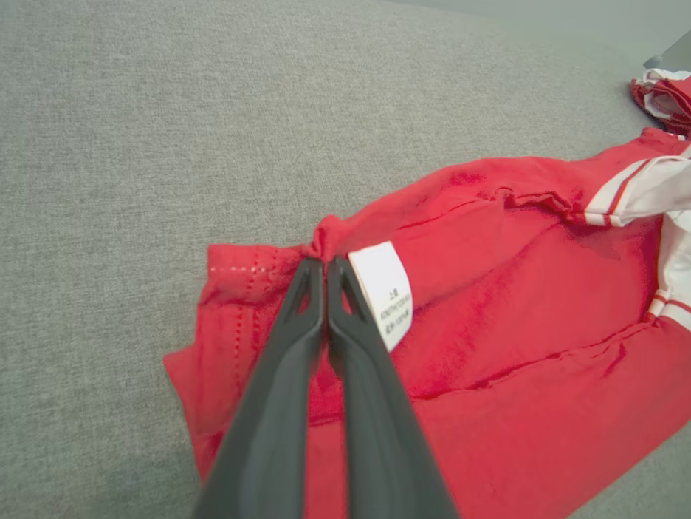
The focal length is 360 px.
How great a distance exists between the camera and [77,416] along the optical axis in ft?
0.398

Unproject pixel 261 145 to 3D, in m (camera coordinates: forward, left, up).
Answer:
(0.197, 0.047, 0.065)

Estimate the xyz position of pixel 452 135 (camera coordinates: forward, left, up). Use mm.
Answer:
(258, -76, 88)

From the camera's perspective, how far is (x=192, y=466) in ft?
0.427

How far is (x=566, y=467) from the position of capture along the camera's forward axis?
184 mm

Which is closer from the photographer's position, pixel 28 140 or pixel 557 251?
pixel 28 140

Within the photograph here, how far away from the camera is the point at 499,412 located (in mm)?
182

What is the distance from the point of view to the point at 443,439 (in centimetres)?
16.4

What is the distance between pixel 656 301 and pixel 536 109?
0.175m

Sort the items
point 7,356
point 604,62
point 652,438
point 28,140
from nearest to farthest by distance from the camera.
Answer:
point 7,356 < point 28,140 < point 652,438 < point 604,62

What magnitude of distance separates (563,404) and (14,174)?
29.4cm

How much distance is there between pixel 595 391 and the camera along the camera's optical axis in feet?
0.687

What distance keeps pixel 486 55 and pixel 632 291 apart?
238mm

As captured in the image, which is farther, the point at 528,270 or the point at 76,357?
the point at 528,270

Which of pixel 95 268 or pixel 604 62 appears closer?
pixel 95 268

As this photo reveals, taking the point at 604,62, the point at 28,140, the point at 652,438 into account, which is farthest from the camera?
the point at 604,62

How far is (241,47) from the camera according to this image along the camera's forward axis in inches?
9.00

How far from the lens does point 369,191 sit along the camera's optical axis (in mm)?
209

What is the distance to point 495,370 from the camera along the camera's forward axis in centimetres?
19.6

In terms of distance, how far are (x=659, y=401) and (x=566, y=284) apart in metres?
0.085

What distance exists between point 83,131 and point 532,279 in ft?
0.865

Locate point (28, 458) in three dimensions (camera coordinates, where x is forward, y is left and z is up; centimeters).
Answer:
(11.2, 11.0, -6.9)

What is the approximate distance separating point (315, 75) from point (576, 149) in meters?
0.227
